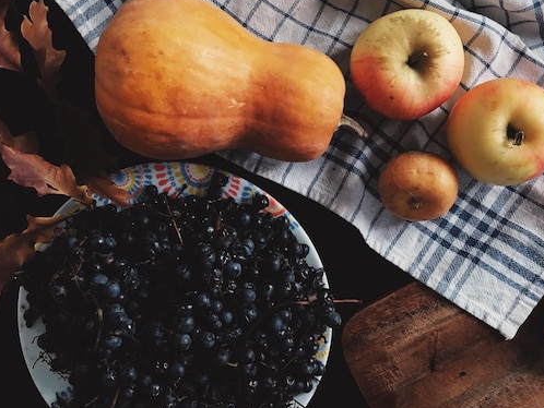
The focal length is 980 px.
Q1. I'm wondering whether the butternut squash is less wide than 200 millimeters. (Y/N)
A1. Y

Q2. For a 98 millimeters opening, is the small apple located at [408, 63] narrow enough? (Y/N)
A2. Y

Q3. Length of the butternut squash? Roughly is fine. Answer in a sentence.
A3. It's about 161 millimeters long.

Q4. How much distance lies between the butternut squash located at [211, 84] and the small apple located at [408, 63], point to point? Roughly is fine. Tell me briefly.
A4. roughly 134 millimeters

